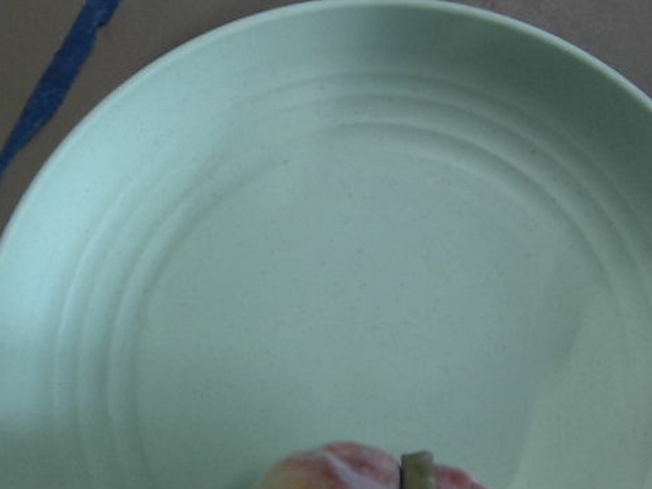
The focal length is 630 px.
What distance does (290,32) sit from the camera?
6.81 inches

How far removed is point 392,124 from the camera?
0.631 feet

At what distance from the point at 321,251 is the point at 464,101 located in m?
0.06

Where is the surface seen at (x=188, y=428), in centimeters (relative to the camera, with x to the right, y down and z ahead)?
(-4.2, 5.6, 19.6)

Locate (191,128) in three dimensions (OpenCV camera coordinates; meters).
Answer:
(-0.039, -0.034, 0.183)

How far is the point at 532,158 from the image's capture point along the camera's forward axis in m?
0.19

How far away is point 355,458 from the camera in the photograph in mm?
171

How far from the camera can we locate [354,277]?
0.20 metres

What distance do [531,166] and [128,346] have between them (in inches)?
5.31

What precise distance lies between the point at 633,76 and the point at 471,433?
0.12 m

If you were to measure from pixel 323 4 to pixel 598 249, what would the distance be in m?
0.11

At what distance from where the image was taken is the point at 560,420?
0.637ft

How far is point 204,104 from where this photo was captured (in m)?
0.18

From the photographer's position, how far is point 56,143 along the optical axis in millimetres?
201

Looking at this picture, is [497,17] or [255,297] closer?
[497,17]

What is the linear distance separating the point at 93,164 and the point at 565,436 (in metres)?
0.16

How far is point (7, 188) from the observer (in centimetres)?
20.2

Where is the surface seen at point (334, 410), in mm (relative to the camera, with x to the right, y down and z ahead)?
(3, 51, 197)

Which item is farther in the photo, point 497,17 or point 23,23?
point 23,23

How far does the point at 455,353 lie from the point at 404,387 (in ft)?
0.06

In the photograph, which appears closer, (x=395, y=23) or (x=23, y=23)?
(x=395, y=23)
